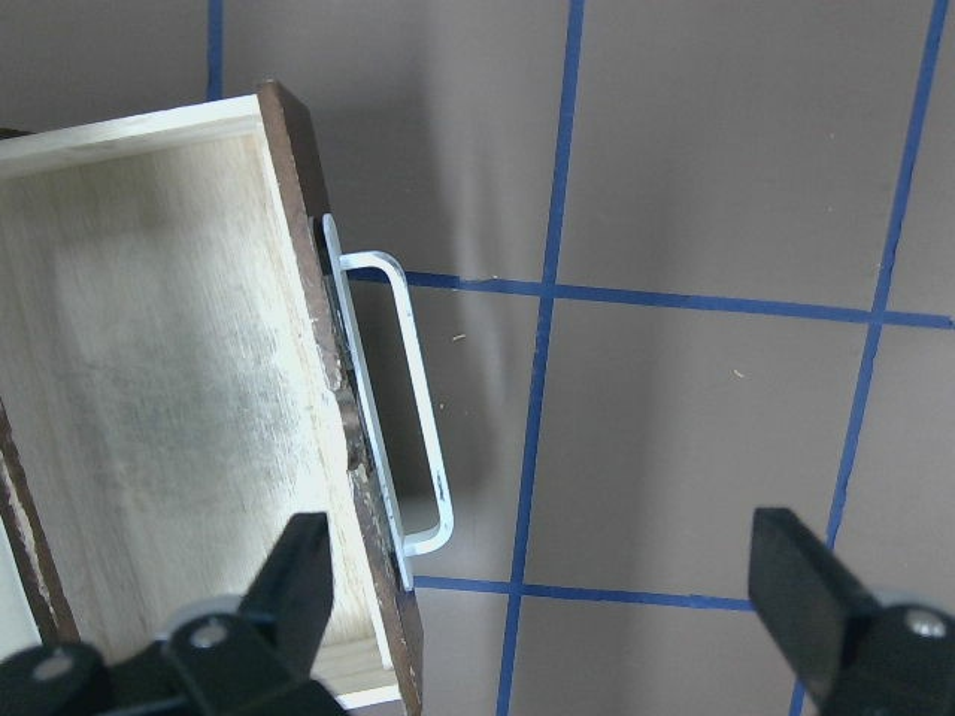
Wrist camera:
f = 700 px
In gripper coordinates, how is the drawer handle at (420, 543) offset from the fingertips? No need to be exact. The fingertips need to go 6 cm left, 14 cm down and 26 cm forward.
